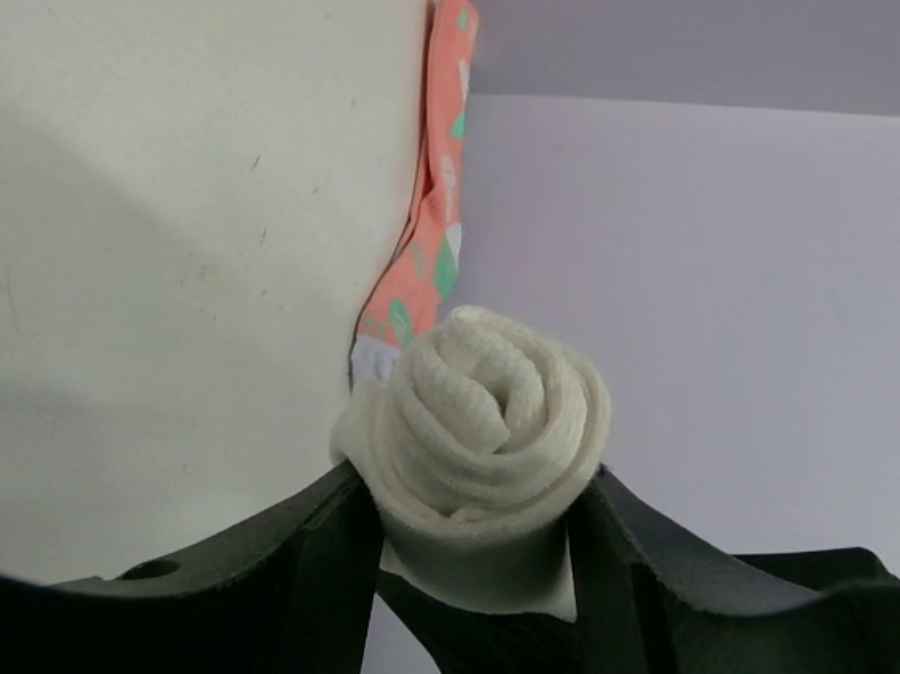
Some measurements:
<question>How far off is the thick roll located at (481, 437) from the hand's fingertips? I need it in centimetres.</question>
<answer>My estimate: 3.3 cm.</answer>
